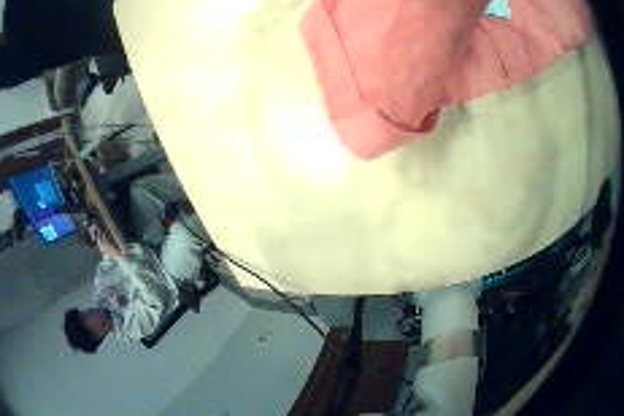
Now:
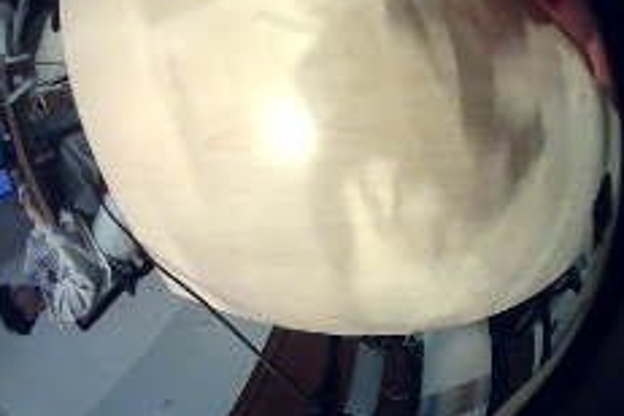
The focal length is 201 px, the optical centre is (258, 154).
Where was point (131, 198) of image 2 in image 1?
[219, 220]
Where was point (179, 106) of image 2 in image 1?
[252, 171]
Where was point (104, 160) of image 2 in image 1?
[199, 199]
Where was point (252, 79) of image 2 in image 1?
[283, 160]
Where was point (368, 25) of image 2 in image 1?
[323, 137]
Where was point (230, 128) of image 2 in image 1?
[277, 179]
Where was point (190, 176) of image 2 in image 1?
[259, 202]
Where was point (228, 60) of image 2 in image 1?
[272, 153]
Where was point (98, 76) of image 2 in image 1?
[197, 154]
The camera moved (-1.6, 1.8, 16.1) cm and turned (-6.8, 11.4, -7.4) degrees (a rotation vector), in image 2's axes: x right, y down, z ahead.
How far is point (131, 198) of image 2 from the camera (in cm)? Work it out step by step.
Same point in image 1: (219, 220)
Lens distortion: too large to triangulate
Depth: about 21.0 cm
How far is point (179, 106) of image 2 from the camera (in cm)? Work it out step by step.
Same point in image 1: (252, 171)
Lens distortion: small
Corrected for the turn = (252, 171) rotated by (6.8, -11.4, 7.4) degrees = (211, 144)
Parallax in y = 144 - 106 = 38 px
Pixels from centre = 144 - 154 = -10 px
Depth = (focal length * move down - pixels from centre * move ahead) / parallax = (201 * 1.8 - (-10) * 16.1) / 38 = (361.8 - (-161)) / 38 = 522.8 / 38 = 13.8 cm
